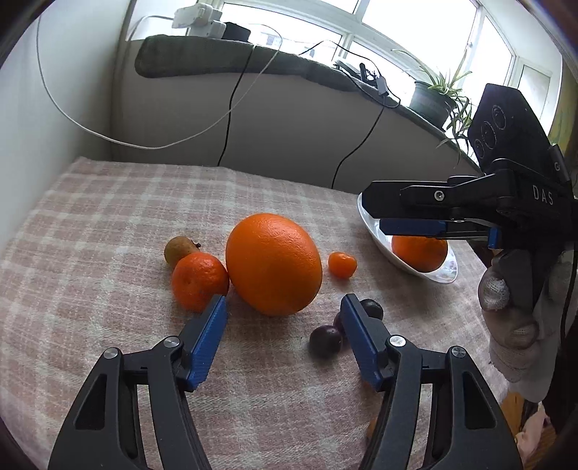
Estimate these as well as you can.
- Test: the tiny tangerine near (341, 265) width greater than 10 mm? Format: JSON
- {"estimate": true}
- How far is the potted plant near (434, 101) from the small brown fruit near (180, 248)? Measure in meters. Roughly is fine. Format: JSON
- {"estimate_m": 0.69}
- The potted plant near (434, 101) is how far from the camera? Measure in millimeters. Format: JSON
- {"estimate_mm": 423}
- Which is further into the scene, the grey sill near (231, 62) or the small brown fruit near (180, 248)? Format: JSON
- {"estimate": "grey sill"}
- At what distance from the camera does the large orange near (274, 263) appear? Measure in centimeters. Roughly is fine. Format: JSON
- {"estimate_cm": 13}
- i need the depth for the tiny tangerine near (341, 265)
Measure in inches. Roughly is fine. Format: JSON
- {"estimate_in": 8}
